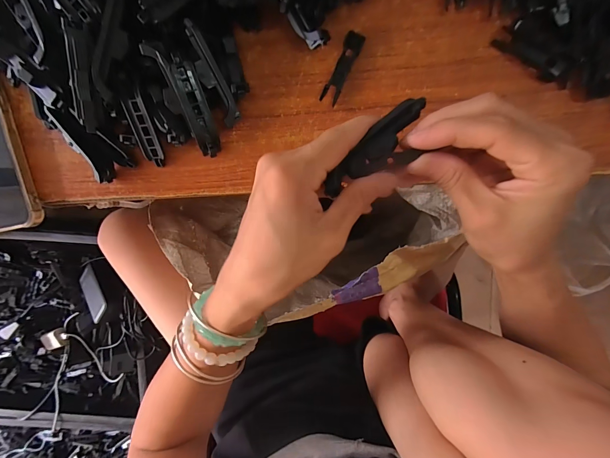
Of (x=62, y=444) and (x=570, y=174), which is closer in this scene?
(x=570, y=174)

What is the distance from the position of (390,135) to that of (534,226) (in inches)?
3.57

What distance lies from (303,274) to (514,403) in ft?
0.443

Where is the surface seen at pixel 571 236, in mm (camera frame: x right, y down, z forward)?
(593, 17, 654)

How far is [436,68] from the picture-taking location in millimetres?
234

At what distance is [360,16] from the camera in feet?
0.766

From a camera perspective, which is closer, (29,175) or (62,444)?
(29,175)

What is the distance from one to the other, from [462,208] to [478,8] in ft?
0.562

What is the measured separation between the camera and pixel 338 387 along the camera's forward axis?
0.343m

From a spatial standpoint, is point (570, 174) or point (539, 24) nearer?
point (570, 174)

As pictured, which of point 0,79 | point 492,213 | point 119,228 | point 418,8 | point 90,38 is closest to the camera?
point 492,213

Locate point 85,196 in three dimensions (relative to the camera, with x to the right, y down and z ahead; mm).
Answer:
(-204, -30, 273)

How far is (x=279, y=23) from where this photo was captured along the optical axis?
0.790ft

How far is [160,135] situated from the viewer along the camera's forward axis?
0.801 ft

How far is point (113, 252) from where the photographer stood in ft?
1.291

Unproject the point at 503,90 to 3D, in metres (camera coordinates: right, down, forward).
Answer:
(0.157, -0.109, 0.233)

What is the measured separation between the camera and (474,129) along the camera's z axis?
14.5 cm

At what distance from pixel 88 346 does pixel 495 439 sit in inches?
32.28

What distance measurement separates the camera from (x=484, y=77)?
23.1cm

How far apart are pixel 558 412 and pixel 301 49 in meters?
0.287

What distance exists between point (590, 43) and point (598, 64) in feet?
0.052

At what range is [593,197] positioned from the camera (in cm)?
60.5

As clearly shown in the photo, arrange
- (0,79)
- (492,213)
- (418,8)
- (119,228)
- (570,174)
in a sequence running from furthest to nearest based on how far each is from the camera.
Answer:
(119,228) > (0,79) > (418,8) > (492,213) > (570,174)
